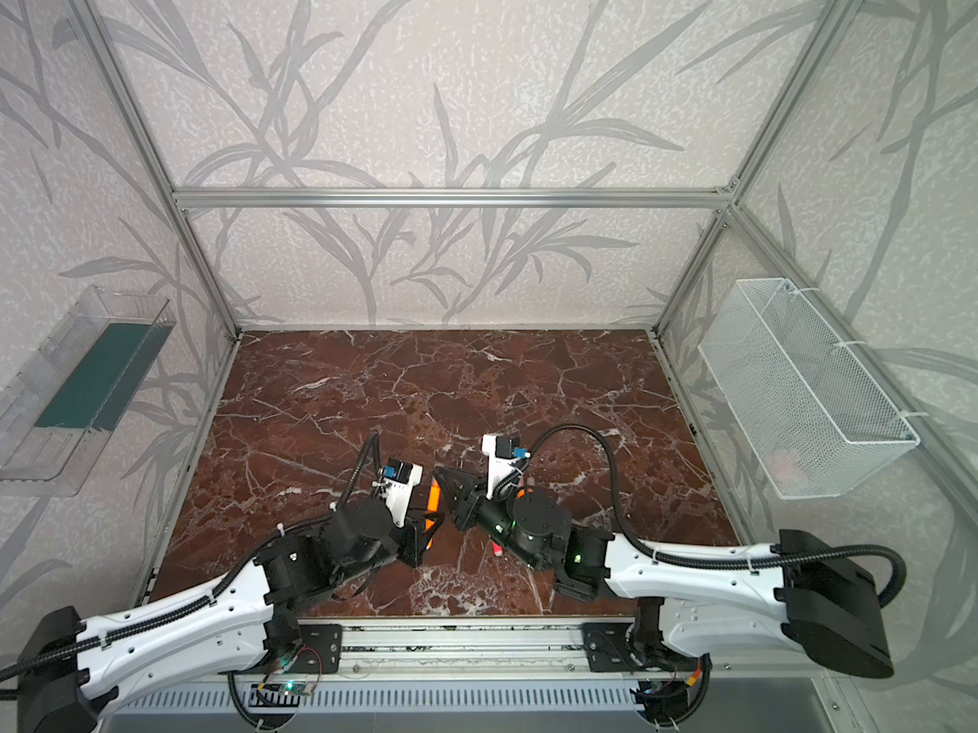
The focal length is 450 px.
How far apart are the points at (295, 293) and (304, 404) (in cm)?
30.9
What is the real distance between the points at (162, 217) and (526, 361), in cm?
90.4
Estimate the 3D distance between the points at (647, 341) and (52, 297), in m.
1.288
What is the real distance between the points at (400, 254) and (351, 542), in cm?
74.4
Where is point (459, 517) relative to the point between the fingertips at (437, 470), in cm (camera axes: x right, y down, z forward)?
2.9, 4.9, -7.6
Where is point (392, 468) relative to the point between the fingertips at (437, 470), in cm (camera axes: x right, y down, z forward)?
-6.7, -2.0, -7.0
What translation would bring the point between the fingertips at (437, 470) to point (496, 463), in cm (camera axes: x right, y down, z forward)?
8.2, -2.6, -7.2
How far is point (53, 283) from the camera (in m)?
0.687
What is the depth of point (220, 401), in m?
1.090
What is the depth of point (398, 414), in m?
1.066
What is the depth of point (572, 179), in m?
0.964
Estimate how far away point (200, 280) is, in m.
1.105
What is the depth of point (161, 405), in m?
0.966
